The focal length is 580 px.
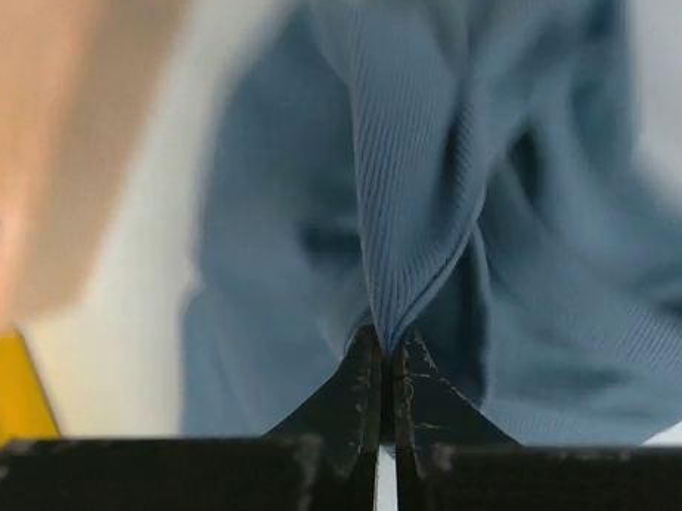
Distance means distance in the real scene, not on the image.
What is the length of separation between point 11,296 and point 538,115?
9.37 inches

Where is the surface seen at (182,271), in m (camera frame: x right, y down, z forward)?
(-0.078, 0.008, 0.293)

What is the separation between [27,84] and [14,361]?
0.496 ft

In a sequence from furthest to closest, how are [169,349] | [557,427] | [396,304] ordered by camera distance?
1. [169,349]
2. [557,427]
3. [396,304]

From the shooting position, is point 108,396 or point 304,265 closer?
point 304,265

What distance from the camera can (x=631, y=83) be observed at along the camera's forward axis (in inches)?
7.40

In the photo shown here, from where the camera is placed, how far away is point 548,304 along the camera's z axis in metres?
0.186

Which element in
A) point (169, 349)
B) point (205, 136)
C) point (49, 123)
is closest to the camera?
point (49, 123)

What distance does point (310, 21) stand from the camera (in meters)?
0.226

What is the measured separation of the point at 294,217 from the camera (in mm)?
219

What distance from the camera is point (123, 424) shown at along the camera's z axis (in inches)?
13.33

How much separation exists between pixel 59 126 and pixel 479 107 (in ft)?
0.540

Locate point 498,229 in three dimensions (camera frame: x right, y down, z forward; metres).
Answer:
(0.052, -0.008, 0.186)

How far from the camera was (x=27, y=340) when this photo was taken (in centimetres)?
34.8

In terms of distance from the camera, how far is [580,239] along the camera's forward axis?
0.185 m

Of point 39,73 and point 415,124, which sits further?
point 39,73

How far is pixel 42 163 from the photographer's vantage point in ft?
0.791

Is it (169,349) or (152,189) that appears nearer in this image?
(152,189)

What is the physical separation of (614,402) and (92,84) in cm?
23.2

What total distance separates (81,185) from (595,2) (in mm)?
222

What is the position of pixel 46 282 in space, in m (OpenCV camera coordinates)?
(-0.140, 0.013, 0.288)

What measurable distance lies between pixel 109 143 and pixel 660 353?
24.1 cm

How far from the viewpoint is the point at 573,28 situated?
184 millimetres
